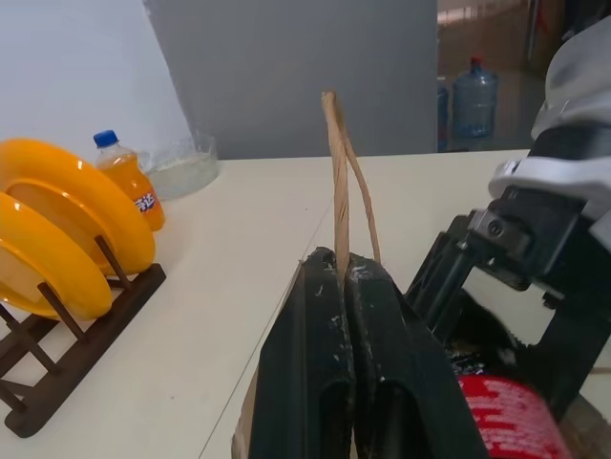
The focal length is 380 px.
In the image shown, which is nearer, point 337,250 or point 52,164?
point 337,250

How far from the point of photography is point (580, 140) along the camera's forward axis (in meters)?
0.140

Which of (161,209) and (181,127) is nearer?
(161,209)

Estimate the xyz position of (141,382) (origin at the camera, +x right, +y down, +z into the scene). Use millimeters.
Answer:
(-145, 135, 336)

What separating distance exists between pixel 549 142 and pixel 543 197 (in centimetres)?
2.9

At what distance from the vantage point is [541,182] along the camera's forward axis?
0.446ft

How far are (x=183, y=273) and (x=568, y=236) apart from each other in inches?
15.93

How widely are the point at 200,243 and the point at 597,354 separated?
17.32 inches

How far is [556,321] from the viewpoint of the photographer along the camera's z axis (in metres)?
0.144

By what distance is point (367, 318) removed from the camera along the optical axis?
6.5 centimetres

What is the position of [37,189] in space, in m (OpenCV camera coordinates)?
(-0.246, -0.039, 0.346)

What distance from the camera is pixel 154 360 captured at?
13.95 inches

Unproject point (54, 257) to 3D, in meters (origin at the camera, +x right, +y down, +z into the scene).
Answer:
(-0.202, 0.021, 0.304)

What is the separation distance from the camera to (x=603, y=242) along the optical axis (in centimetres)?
13.0

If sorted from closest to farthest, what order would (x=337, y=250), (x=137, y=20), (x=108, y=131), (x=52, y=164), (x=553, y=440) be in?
(x=337, y=250) < (x=553, y=440) < (x=52, y=164) < (x=108, y=131) < (x=137, y=20)

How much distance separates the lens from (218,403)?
1.000 feet

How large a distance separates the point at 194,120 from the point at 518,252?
0.758 m

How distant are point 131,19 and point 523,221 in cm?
74.1

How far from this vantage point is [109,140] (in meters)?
0.477

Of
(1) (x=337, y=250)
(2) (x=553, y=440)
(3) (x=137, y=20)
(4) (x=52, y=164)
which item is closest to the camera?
(1) (x=337, y=250)

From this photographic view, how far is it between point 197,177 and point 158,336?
336 millimetres

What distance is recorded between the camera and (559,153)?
14.2 cm

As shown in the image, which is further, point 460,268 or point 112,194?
point 112,194
